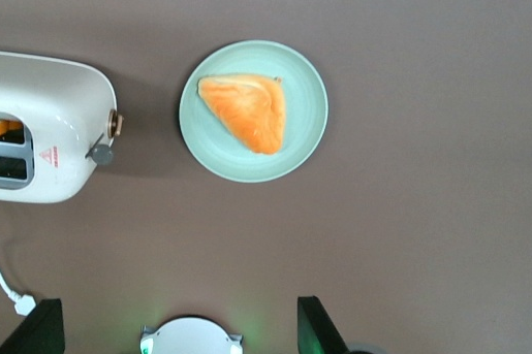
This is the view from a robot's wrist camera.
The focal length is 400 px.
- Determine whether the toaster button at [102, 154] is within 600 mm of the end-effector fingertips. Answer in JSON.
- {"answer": true}
